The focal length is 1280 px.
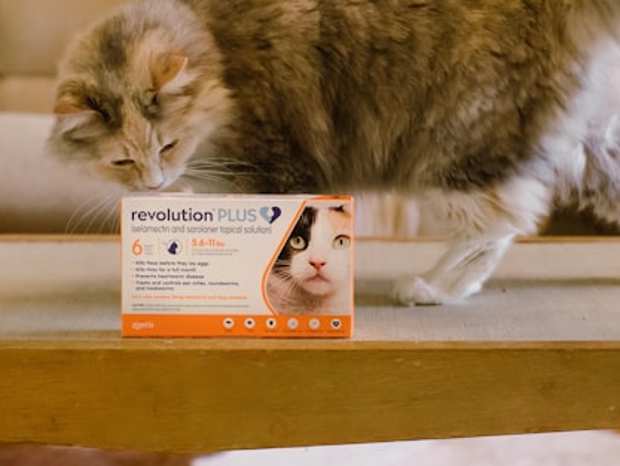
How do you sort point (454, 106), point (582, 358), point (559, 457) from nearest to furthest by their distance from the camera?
1. point (582, 358)
2. point (454, 106)
3. point (559, 457)

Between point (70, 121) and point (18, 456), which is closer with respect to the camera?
point (70, 121)

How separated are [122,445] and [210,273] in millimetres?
153

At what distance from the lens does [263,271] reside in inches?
40.3

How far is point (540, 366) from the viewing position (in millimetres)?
965

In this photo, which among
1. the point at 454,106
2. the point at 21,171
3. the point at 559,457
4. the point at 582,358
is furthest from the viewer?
the point at 21,171

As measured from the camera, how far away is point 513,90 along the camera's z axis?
1.13 m

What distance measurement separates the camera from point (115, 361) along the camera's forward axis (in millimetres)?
958

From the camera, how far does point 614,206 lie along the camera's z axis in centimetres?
126

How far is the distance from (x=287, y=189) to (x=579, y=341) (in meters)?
0.33

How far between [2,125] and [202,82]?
124 cm

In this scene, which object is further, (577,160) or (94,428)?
(577,160)

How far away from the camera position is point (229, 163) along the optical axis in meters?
1.19

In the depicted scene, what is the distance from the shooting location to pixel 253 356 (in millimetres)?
961

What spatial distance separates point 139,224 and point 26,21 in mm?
1897

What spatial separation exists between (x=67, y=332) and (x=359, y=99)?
1.13ft

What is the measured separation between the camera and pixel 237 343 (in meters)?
0.98

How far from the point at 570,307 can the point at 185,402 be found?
0.38 metres

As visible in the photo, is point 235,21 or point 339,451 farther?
point 339,451

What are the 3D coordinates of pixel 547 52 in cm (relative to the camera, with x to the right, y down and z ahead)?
(21, -16, 112)

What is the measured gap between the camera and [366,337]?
1026mm

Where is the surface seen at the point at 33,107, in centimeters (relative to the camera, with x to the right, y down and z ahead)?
(-60, -27, 275)

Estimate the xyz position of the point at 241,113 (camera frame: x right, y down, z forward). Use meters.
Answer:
(-0.06, -0.11, 1.17)
